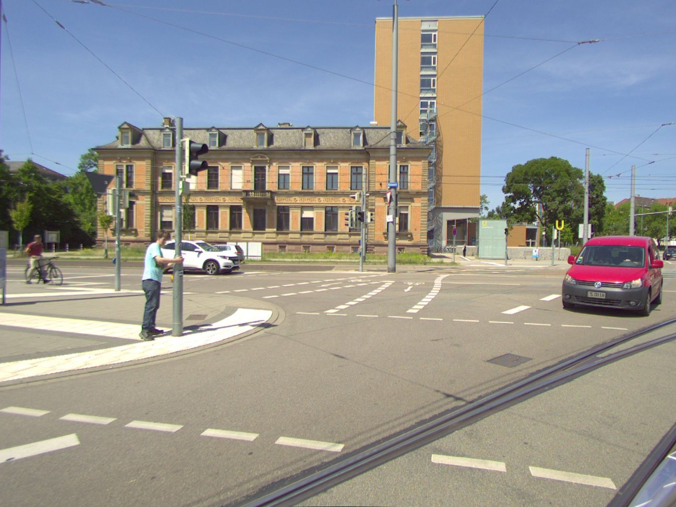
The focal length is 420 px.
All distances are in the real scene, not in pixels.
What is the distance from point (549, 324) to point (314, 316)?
185 inches

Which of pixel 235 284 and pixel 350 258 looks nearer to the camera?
pixel 235 284

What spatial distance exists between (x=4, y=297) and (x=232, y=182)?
35.4 meters

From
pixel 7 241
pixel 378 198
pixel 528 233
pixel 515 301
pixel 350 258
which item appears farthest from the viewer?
pixel 528 233

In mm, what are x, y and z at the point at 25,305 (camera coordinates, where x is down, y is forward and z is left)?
(1130, 9564, 7023)

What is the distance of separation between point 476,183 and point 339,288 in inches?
2386

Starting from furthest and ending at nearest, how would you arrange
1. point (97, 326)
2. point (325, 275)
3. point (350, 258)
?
point (350, 258)
point (325, 275)
point (97, 326)

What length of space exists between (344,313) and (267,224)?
36.4 metres

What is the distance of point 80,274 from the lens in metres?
19.3

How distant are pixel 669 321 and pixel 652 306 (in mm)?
2225

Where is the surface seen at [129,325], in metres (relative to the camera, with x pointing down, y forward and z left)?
(1.24, 7.66, 3.77)

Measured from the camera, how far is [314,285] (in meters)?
15.3

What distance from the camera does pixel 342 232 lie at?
44062 mm

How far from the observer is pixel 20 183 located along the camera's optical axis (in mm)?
46210

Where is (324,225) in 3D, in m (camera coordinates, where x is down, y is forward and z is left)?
(-2.83, 44.45, 1.41)

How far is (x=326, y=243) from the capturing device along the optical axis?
44.3 metres

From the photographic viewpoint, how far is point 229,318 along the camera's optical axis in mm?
8521

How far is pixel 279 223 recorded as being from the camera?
48617mm

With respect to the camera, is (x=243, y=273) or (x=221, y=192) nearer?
(x=243, y=273)

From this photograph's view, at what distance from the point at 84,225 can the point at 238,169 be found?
27414 mm

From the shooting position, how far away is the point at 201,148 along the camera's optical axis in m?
6.91

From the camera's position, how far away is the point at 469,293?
41.6 ft
